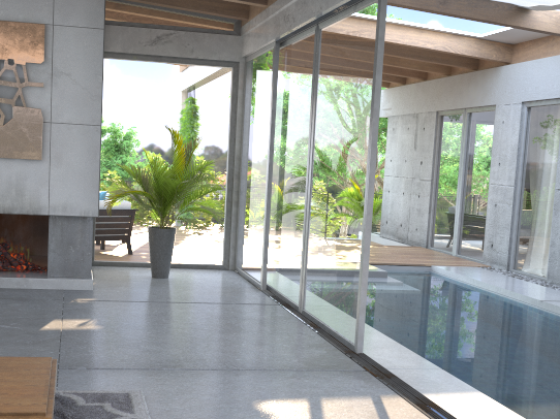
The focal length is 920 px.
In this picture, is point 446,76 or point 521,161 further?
point 446,76

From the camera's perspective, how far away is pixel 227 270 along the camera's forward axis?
11884 millimetres

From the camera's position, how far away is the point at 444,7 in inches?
435

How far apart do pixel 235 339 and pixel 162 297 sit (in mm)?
2125

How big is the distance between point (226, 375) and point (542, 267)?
25.4 ft

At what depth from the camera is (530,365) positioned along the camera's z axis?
286 inches

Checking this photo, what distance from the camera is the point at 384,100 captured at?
63.8ft

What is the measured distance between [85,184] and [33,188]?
0.52 meters

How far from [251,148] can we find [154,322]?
12.5 feet

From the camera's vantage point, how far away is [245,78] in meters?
11.8

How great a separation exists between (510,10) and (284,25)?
129 inches

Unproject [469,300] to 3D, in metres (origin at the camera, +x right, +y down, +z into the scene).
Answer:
(2.24, 1.08, 10.81)

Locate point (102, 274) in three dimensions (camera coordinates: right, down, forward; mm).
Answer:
(-2116, 772, 10886)

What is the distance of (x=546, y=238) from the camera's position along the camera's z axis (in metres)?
12.7

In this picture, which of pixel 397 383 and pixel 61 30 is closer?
pixel 397 383

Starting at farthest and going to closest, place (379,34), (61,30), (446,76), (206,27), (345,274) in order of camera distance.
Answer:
(446,76), (206,27), (61,30), (345,274), (379,34)

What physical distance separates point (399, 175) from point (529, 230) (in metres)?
5.39

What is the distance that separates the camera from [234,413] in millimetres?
5179

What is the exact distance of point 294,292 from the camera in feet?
29.9

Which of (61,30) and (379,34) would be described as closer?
(379,34)

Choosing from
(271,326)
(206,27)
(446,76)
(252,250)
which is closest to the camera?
(271,326)

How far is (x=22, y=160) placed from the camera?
9322mm

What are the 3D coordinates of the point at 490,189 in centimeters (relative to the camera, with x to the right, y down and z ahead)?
(326, -30, 1432)
